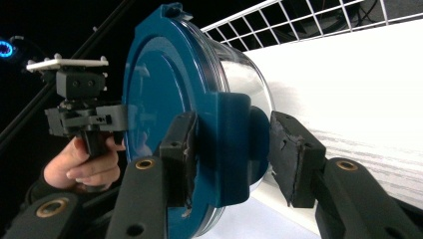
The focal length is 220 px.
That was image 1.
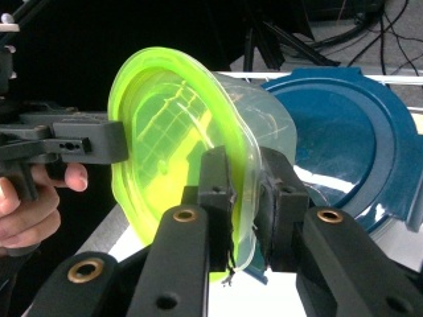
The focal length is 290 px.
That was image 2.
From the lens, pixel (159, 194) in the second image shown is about 16.8 cm away.
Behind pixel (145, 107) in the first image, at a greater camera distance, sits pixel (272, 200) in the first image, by 16.4 cm.
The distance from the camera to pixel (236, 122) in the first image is 9.0 cm.
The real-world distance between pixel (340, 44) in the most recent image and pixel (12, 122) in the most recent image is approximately 173.4 cm.
